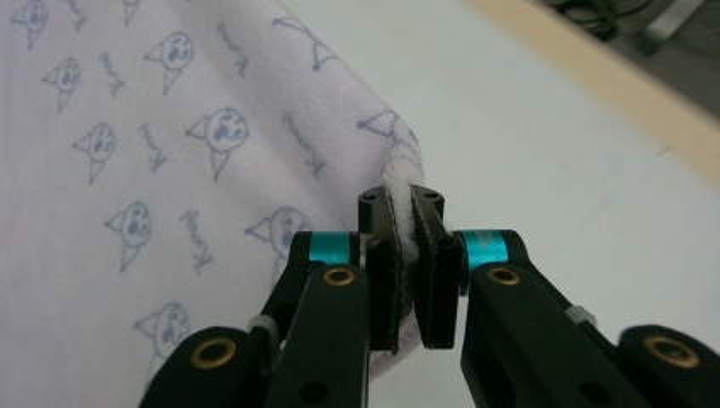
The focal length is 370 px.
### Work out how far the point at (510, 269) is from the camera's viewpoint.
Roughly 7.2 centimetres.

### Which has the larger distance to the camera, the point at (371, 249) or the point at (478, 133)?
The point at (478, 133) sits farther back.

### how far the point at (605, 107) from the point at (478, 133)
Around 9.6 centimetres, point to point.

### Camera distance of the point at (421, 369)?
The depth is 17.8 centimetres.

### Where along the depth axis is the point at (605, 107), counting from the camera?
Somewhere near 25.6 centimetres.

